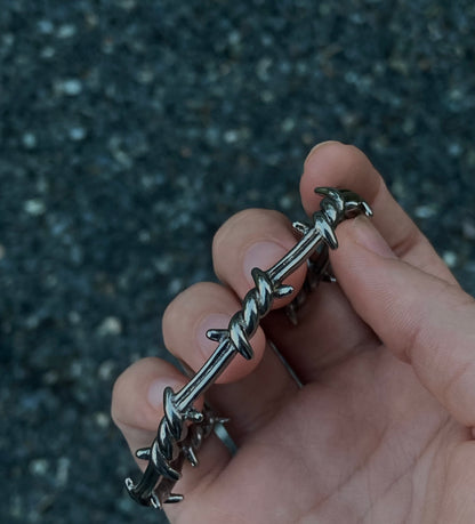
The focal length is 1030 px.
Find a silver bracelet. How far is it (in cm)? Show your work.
Location: (235, 343)
Edge pixels: (135, 500), (347, 190)
Size in the image = √((347 - 135)² + (500 - 190)²) = 376 px
True size ≈ 6.5 cm
Distance = focal length × true size / size in the image = 1030 × 6.5 / 376 = 17.8 cm
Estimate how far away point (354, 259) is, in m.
0.19
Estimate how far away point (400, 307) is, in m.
0.18
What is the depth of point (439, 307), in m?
0.18
